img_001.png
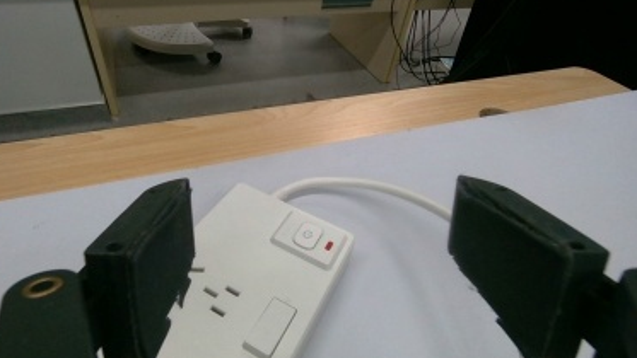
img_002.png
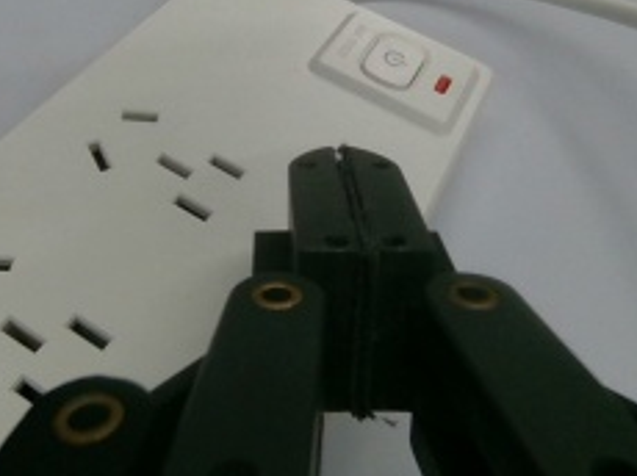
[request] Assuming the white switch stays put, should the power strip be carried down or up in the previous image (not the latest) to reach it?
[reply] Down
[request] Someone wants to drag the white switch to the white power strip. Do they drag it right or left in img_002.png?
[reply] Left
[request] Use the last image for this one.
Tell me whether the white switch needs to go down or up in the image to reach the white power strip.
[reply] Down
